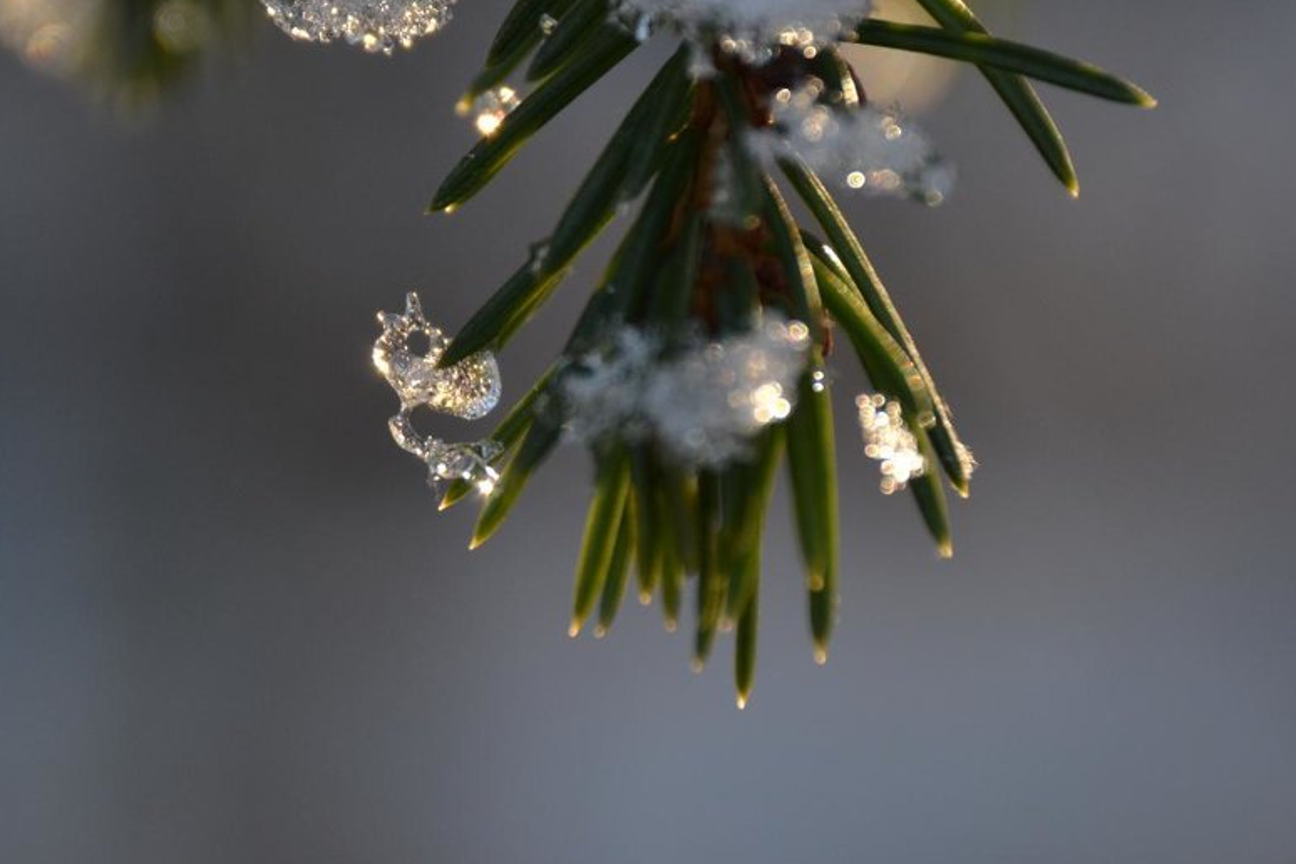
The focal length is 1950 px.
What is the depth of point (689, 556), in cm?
8.6
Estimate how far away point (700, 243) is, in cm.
8.5
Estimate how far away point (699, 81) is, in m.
0.09
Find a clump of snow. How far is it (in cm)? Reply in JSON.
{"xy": [687, 390], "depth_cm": 7.9}
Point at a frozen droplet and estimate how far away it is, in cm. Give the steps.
Position in the image: (436, 394)
Edge pixels: (406, 295), (481, 493)
Span in the image = sqrt((481 - 406)**2 + (493 - 295)**2) = 212 px
Real span ~ 1.1 cm
Distance = focal length * real span / span in the image = 1950 * 1.1 / 212 = 10.1 cm
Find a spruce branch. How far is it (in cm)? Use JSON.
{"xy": [744, 221], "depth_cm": 8.0}
